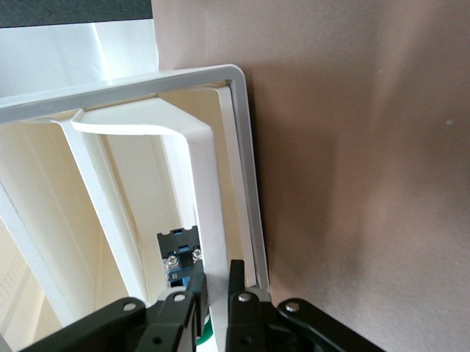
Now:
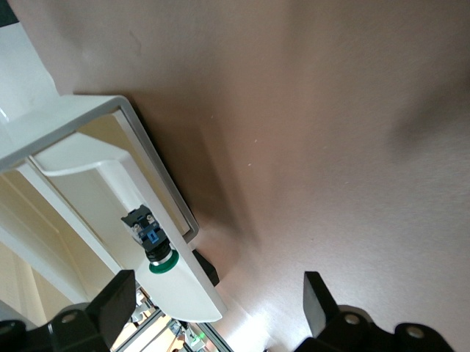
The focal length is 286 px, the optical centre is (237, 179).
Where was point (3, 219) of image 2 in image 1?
[23, 188]
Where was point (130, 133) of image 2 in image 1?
[228, 125]
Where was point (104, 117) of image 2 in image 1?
[203, 91]
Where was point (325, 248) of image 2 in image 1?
out of view
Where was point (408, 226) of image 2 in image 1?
out of view
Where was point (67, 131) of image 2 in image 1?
[146, 93]
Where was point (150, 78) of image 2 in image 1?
[305, 34]
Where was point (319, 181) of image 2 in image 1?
out of view
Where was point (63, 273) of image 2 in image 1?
[73, 287]
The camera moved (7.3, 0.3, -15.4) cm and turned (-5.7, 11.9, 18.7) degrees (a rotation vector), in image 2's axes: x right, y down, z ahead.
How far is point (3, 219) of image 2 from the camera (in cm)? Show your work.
In image 1: (23, 188)
Lens distortion: small
Without the rotation = (23, 188) rotated by (5.7, -11.9, -18.7) degrees = (-70, 251)
Shift in x = -70 - 3 = -73 px
Pixels from centre = -70 - 237 = -307 px
Depth = (focal length * move right - pixels from centre * move ahead) / shift = (286 * 7.3 - (-307) * (-15.4)) / (-73) = (2087.8 - 4727.8) / (-73) = -2640 / (-73) = 36.2 cm
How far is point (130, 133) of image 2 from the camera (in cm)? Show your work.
In image 1: (228, 125)
Lens distortion: small
Without the rotation = (228, 125) rotated by (5.7, -11.9, -18.7) degrees = (144, 109)
Shift in y = 109 - 133 = -24 px
Pixels from centre = 109 - 179 = -70 px
Depth = (focal length * move down - pixels from centre * move ahead) / shift = (286 * 0.3 - (-70) * (-15.4)) / (-24) = (85.8 - 1078) / (-24) = -992.2 / (-24) = 41.3 cm
